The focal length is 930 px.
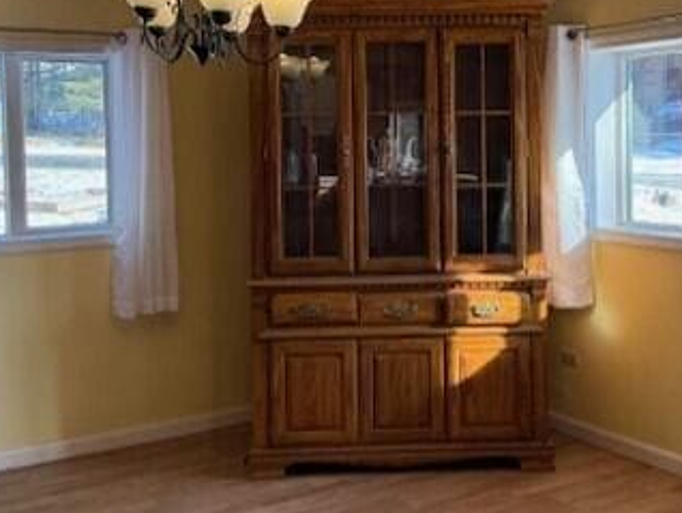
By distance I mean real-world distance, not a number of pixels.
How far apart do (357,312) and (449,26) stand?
1294 mm

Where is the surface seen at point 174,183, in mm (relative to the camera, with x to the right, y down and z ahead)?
(-791, -353, 4481)

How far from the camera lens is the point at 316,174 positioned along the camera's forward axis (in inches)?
161

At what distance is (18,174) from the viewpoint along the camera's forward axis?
4215 mm

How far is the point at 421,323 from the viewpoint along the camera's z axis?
4.05 m

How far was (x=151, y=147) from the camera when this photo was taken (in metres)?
4.29

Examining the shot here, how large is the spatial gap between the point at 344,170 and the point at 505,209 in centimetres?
73

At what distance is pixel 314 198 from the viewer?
13.5 ft

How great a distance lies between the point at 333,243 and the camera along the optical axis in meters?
4.09

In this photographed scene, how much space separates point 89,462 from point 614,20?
3.06 metres

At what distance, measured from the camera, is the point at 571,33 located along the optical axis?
4.08m

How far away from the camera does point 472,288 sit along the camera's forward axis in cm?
402

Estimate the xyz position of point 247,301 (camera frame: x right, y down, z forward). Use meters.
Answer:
(-0.47, 0.22, 4.78)

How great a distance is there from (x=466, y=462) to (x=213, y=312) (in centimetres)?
146

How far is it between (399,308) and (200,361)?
119 centimetres

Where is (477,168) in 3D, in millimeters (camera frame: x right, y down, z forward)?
(602, -389, 4075)

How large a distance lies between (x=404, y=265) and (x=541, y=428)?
35.7 inches

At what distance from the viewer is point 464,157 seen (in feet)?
13.4

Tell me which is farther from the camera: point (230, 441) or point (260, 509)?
point (230, 441)
